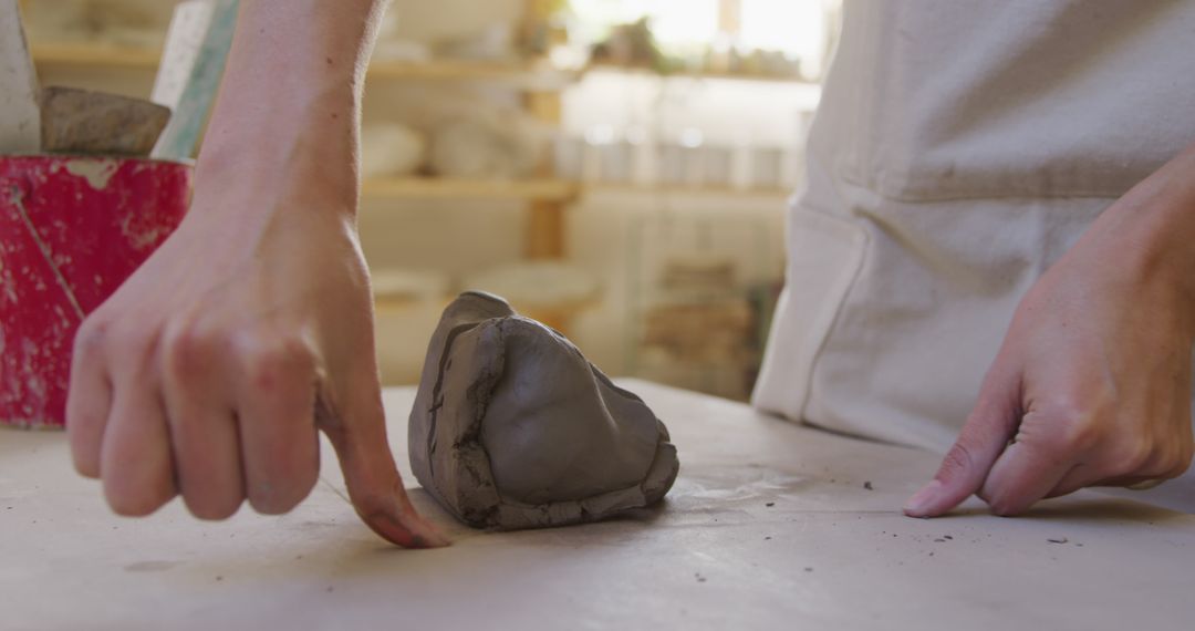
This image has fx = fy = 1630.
Input: Please work out how wide the lump of gray clay located at (528, 425) is.
Output: Approximately 11.5 centimeters.
Input: The lump of gray clay located at (528, 425) is how far from the camera?
Output: It's about 68.3 centimeters away.
